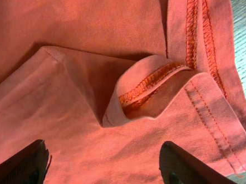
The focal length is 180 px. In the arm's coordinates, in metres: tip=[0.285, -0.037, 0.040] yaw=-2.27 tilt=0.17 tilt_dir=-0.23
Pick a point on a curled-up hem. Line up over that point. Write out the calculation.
Curled-up hem: at (149, 90)
Spot straight below the gripper: (107, 111)
Offset right in the picture ≈ 0.028 m
Offset up in the picture ≈ 0.023 m
Picture right, in the arm's axes = (cos(yaw), sin(yaw)) = (cos(-2.27), sin(-2.27)) = (-0.644, -0.765)
Picture up, in the arm's axes = (-sin(yaw), cos(yaw)) = (0.765, -0.644)
Move = offset right · picture right + offset up · picture up = 0.028 · (-0.644, -0.765) + 0.023 · (0.765, -0.644) = (0.000, -0.036) m
New position = tip + move = (0.285, -0.037) + (0.000, -0.036) = (0.285, -0.073) m
Length of the move = √(0.000² + (-0.036)²) = 0.036 m
Lined up already (within 0.02 m)? 0.036 ≥ 0.02, so no
